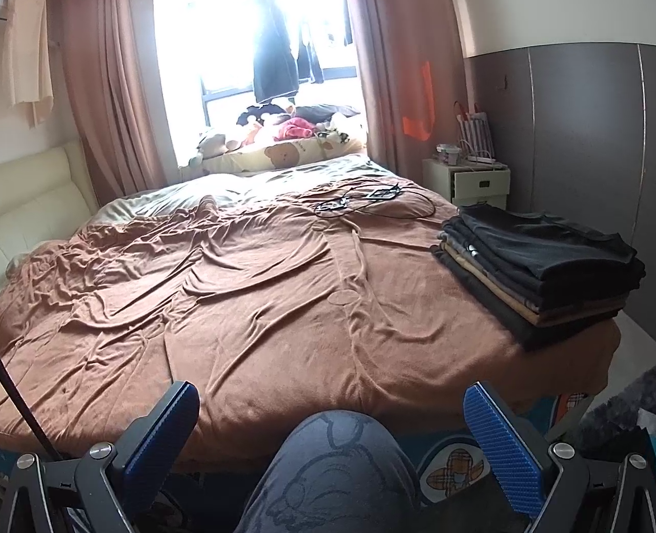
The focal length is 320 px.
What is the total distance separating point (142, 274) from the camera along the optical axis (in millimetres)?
640

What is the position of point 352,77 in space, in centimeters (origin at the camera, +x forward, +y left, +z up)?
(161.2, -14.1, 111.0)

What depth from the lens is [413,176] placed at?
155.5 centimetres

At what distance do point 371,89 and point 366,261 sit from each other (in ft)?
3.833

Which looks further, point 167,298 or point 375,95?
point 375,95

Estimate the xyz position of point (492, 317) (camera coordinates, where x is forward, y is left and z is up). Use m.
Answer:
(0.386, -0.225, -0.066)

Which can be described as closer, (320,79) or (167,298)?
(167,298)

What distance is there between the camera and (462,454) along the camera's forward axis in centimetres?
34.8

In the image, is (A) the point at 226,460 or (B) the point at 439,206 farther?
(B) the point at 439,206

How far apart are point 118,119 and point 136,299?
1165 mm

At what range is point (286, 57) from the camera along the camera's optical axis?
1454 mm

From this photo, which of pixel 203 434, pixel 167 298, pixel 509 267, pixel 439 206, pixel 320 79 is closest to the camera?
pixel 203 434

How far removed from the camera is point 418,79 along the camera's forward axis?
4.385 ft

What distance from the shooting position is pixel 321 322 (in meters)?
0.415

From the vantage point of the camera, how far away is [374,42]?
4.030ft

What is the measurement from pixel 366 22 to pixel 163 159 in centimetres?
121.0

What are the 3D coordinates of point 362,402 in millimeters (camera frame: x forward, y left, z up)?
(305, -35, -140)

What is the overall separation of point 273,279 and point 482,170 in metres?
1.228

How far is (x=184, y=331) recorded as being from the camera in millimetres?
425

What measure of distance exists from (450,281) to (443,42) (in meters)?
1.473

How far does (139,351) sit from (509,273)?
522 mm

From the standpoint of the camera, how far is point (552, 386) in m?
0.328

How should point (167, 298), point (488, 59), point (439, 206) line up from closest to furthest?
point (167, 298) < point (439, 206) < point (488, 59)
